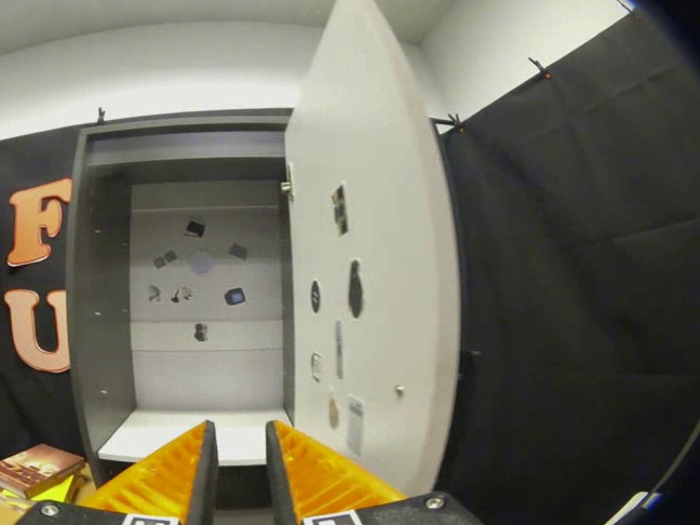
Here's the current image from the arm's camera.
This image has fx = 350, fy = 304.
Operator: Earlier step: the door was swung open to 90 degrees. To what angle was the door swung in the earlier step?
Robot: 90 degrees
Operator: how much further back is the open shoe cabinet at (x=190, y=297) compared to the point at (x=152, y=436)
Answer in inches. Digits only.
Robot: 8.7
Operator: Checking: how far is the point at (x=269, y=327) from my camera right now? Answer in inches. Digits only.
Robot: 29.6
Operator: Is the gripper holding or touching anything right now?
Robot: No, the gripper's fingers are apart with nothing between them.
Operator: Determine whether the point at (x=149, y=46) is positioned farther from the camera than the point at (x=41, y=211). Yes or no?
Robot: yes
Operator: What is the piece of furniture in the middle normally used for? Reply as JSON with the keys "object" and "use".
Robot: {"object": "cabinet", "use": "storing things behind a door"}
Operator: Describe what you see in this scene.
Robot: A tall cabinet with a dark frame stands with its pale door open, and small stickers or cutouts are stuck to its back panel and the inside of the door. Black cloth hangs on both sides, with large orange letters F and U on the left. Two orange gripper fingers reach in from the bottom, and a few books or similar items lie at the lower left.
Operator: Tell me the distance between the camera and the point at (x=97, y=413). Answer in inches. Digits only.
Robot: 16.2
